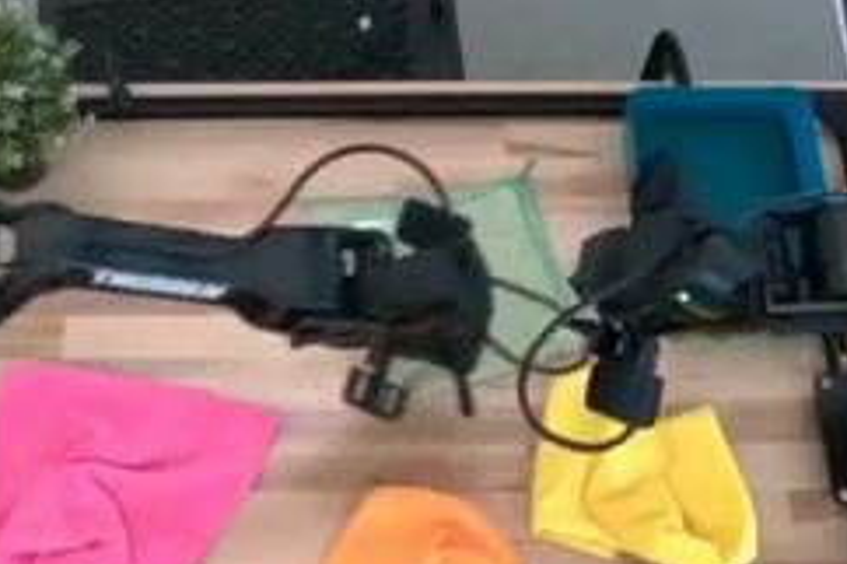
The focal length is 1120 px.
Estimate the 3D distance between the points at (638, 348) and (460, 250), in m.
0.15
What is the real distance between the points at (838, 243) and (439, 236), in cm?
32.9
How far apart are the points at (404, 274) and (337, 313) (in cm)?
5.6
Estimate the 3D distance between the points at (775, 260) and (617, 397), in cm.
15.6
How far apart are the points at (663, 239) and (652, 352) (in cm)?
15.6
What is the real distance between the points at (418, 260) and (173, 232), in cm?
17.6
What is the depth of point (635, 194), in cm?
84.9
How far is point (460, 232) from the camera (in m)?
0.92
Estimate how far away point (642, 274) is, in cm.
71.8
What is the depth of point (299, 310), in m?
0.77
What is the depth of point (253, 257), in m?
0.77
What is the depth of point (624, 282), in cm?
78.3
